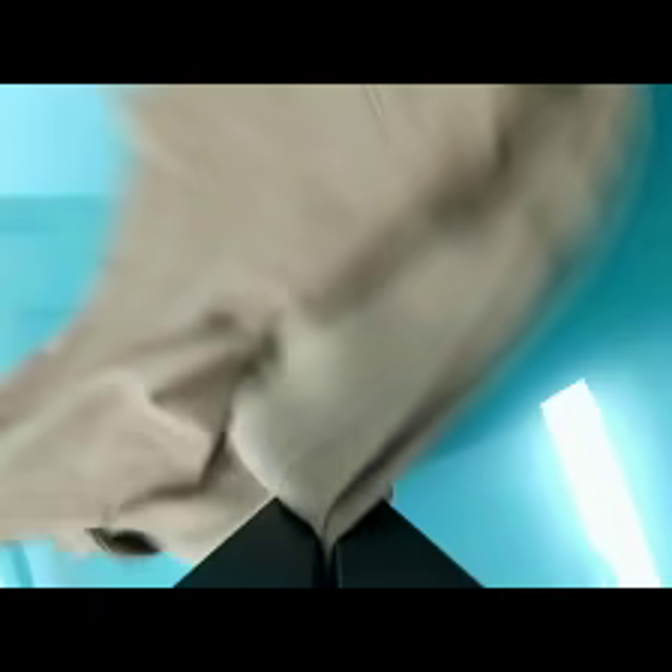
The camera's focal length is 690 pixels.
Say how far the spot at pixel column 373, row 517 is from the spot at pixel column 541, row 529. I need it in cm. Round it.
Answer:
25 centimetres.
How far into the scene is the spot at pixel column 538, row 541, counting from the camera (cm)? Round it.
Answer:
38 centimetres.
Let me know how far beyond the spot at pixel column 292, row 568 the spot at pixel column 541, row 529 sits along the viewing direction. I need it in cm. Round it.
Answer:
23 centimetres.
Work out how far the spot at pixel column 262, row 541 is from the camera's viewpoint. I need it in cm. Round it.
Answer:
15 centimetres.
How far does the spot at pixel column 373, row 517 lie from the point of view of this shot (cm)? Round it.
Answer:
16 centimetres.
Tell me the distance from the viewpoint to the spot at pixel column 526, row 538. I need it in cm. Round it.
Answer:
38 centimetres.
